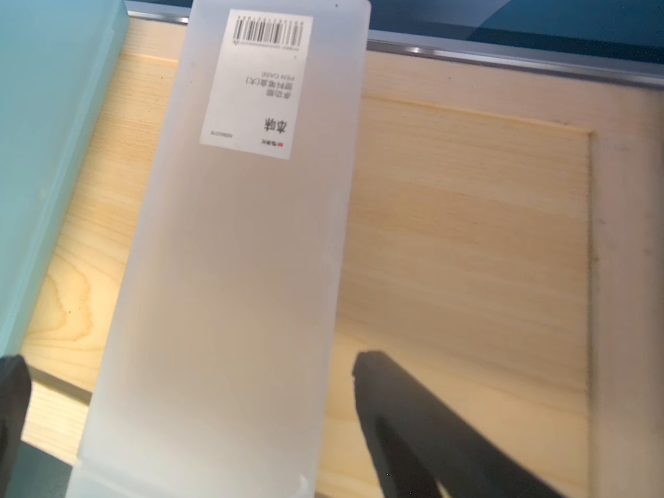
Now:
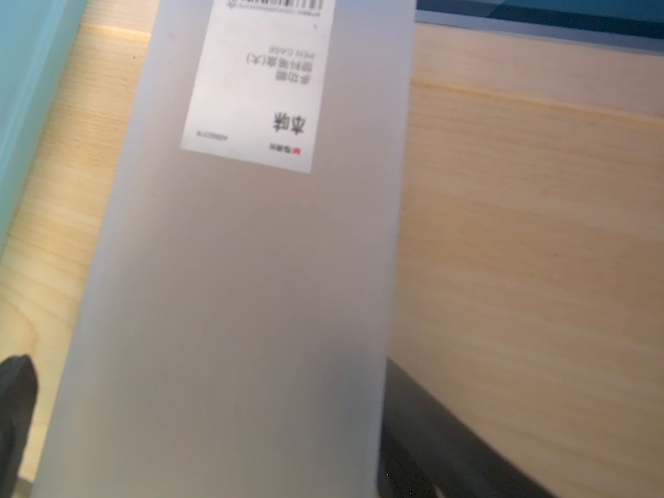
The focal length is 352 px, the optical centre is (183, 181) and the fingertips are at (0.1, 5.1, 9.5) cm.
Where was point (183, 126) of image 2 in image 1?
[201, 128]
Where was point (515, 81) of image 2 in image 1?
[450, 96]
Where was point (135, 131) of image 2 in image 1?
[165, 133]
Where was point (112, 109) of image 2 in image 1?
[145, 117]
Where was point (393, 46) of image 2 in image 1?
[349, 72]
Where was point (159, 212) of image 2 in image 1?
[183, 190]
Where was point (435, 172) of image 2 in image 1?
[388, 164]
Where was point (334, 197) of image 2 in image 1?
[304, 177]
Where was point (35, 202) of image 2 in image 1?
[86, 187]
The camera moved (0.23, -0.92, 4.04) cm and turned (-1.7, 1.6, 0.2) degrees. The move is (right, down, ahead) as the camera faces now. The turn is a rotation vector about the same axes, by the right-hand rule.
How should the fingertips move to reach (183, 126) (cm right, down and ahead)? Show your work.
Match in image 1: (201, 128)
Lens distortion: small
Without the rotation = (201, 128) rotated by (1.7, -1.6, -0.2) degrees = (191, 117)
Parallax in y = 117 - 126 = -9 px, too small to triangulate
Depth ~ 9.8 cm
Right of the camera = (x - centre x) * depth / focal length = (183 - 183) * 9.8 / 352 = 0.0 cm
Down from the camera = (y - centre y) * depth / focal length = (126 - 181) * 9.8 / 352 = -1.5 cm
From the fingertips = (right, down, depth) - fingertips = (0.0, -1.5, 9.8) - (0.1, 5.1, 9.5) = (-0.1, -6.6, 0.3) cm
Between the fingers? no
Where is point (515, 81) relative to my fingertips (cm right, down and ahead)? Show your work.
Match in image 1: (450, 96)
Lens distortion: small
Without the rotation = (450, 96) rotated by (1.7, -1.6, -0.2) degrees = (436, 86)
Parallax in x = 436 - 515 = -79 px
Pixels from centre = 436 - 183 = 253 px
Depth = (focal length * move right - pixels from centre * move ahead) / parallax = (352 * 0.23 - 253 * 4.04) / (-79) = (80.96 - 1022.12) / (-79) = -941.16 / (-79) = 11.9 cm
Right of the camera ~ 11.3 cm
Down from the camera ~ -3.1 cm
From the fingertips = (right, down, depth) - fingertips = (11.3, -3.1, 11.9) - (0.1, 5.1, 9.5) = (11.2, -8.2, 2.4) cm
Between the fingers? no
